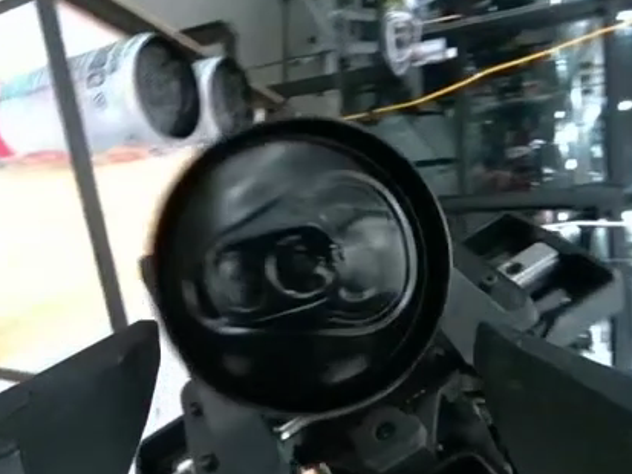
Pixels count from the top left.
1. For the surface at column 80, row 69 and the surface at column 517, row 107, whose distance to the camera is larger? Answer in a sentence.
For the surface at column 80, row 69 versus the surface at column 517, row 107, the deeper object is the surface at column 517, row 107.
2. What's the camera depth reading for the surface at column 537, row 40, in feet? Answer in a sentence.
Along the camera's viewing axis, the surface at column 537, row 40 is 10.4 feet out.
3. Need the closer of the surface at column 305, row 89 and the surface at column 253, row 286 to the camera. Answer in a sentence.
Weighing the surface at column 305, row 89 against the surface at column 253, row 286 for camera distance, the nearer is the surface at column 253, row 286.
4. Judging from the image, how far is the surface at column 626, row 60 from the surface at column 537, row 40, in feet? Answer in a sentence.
The surface at column 626, row 60 and the surface at column 537, row 40 are 1.6 feet apart.
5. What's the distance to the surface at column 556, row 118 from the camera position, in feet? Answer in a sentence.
The estimated depth of the surface at column 556, row 118 from the camera is 10.6 feet.
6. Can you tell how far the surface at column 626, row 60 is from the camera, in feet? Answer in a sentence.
The surface at column 626, row 60 sits 10.0 feet from the camera.
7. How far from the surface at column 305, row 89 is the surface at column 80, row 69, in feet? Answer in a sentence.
The direct distance between the surface at column 80, row 69 and the surface at column 305, row 89 works out to 7.4 feet.
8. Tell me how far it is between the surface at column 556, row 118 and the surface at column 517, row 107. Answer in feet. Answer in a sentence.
The actual distance between the surface at column 556, row 118 and the surface at column 517, row 107 is close to 0.8 feet.
